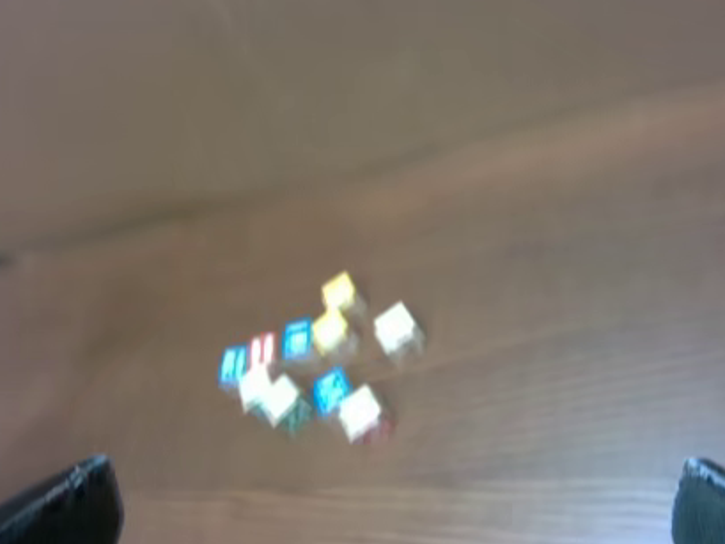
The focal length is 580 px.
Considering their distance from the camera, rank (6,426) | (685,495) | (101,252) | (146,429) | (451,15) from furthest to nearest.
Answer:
(101,252) → (6,426) → (146,429) → (451,15) → (685,495)

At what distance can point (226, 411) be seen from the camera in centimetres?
57.7

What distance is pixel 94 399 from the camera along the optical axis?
679 mm

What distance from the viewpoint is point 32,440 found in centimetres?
68.8

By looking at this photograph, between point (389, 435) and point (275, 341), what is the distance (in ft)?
0.489

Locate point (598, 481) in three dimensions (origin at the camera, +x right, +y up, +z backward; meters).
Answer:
(0.164, -0.146, -0.388)

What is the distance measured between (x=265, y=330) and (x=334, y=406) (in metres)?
0.162

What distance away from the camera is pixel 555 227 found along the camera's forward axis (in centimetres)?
52.6

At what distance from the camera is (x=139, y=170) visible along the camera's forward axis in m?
0.756

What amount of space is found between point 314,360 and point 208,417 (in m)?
0.128

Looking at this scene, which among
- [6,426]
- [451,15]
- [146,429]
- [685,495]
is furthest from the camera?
[6,426]

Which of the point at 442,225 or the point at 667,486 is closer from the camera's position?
the point at 667,486

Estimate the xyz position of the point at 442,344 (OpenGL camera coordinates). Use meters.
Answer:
(0.072, -0.065, -0.509)

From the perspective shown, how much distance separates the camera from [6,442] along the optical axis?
70.8cm

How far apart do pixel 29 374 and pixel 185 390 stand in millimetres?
286

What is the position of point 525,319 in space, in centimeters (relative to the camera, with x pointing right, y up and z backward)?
(14.0, -4.1, -48.5)

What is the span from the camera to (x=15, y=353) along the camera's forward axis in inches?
31.85

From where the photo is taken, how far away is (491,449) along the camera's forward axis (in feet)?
1.428

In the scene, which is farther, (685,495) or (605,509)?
(605,509)

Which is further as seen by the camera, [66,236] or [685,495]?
[66,236]

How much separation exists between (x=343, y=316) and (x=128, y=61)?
1.159ft

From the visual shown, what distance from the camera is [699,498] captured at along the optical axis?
0.277 feet

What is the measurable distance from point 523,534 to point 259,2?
0.502m
